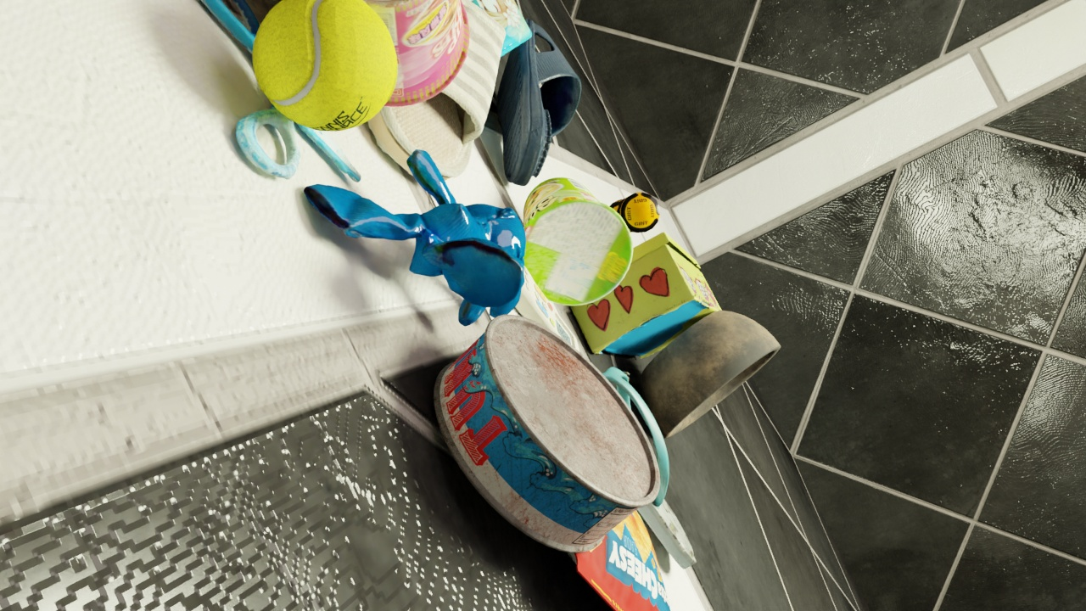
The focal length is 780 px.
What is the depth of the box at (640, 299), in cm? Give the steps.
Opposite edges: (585, 341), (700, 266)
True size: about 14.8 cm
Apparent size = sqrt((700 - 585)^2 + (341 - 266)^2) = 137 px
Distance = focal length * true size / apparent size = 780 * 14.8 / 137 = 84.3 cm
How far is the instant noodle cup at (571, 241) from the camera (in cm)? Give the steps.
Opposite edges: (567, 177), (567, 306)
True size: about 11.6 cm
Apparent size = 306 - 177 = 129 px
Distance = focal length * true size / apparent size = 780 * 11.6 / 129 = 70.1 cm
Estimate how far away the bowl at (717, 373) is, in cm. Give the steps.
Opposite edges: (651, 411), (761, 324)
True size: about 15.4 cm
Apparent size = sqrt((761 - 651)^2 + (411 - 324)^2) = 140 px
Distance = focal length * true size / apparent size = 780 * 15.4 / 140 = 85.8 cm
